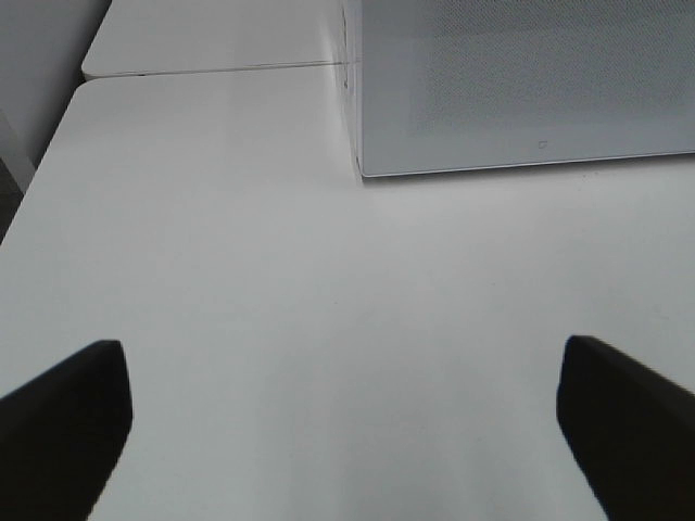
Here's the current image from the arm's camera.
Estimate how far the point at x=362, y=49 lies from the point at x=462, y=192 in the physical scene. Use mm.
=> 171 millimetres.
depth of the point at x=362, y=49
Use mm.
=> 422 millimetres.
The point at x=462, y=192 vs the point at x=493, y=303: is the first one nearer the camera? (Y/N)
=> N.
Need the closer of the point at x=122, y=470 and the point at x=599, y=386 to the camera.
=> The point at x=599, y=386.
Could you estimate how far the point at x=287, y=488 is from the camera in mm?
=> 346 millimetres.
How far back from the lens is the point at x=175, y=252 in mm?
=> 488 millimetres.
